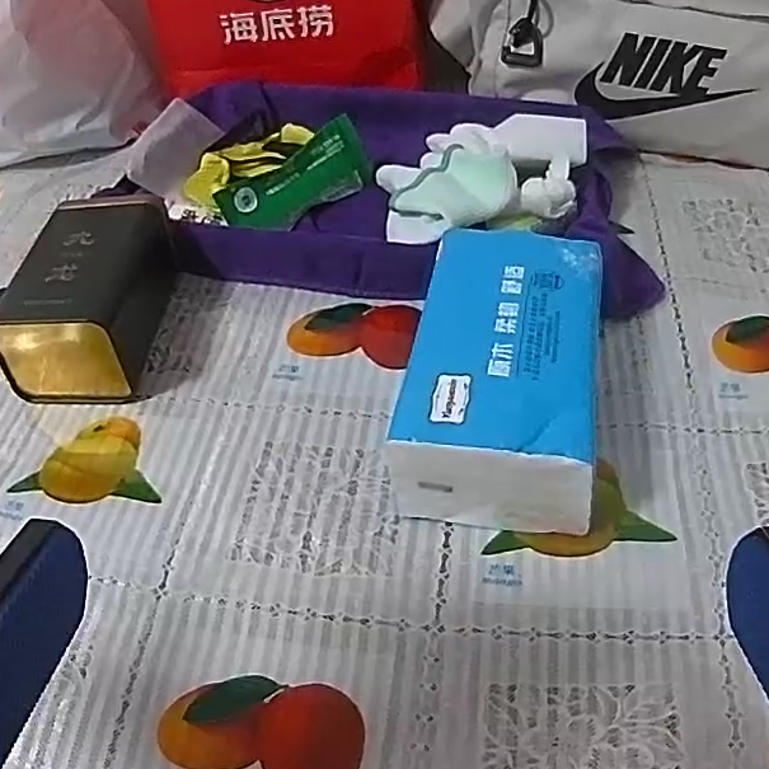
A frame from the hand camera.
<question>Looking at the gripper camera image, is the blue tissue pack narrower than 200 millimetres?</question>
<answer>Yes</answer>
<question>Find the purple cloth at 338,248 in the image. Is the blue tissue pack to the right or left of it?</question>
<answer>Right</answer>
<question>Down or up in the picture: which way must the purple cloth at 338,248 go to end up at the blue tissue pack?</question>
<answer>Down</answer>
